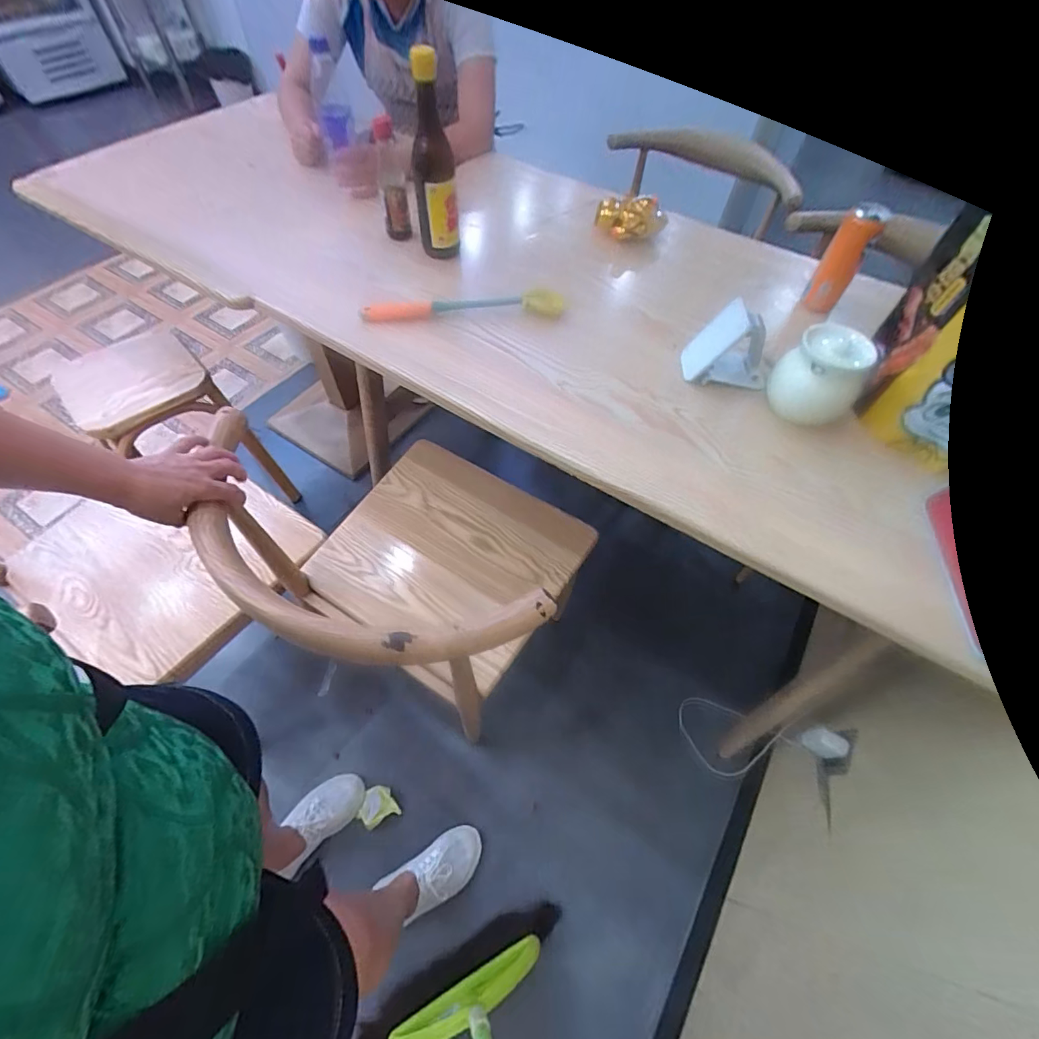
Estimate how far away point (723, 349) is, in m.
0.622
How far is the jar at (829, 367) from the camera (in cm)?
62.0
